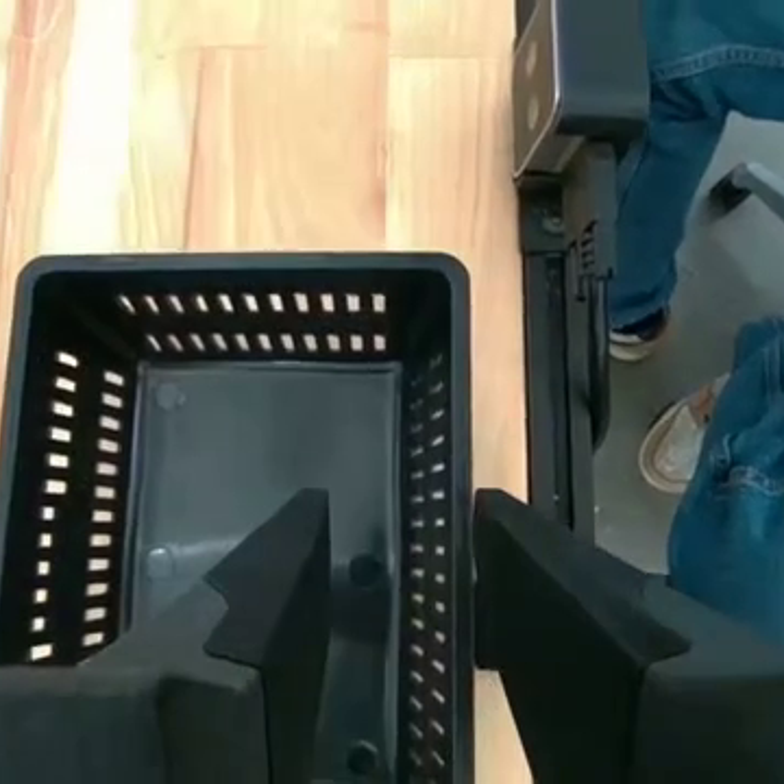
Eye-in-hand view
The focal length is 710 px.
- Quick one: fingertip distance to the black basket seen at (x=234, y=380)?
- approx 5.3in
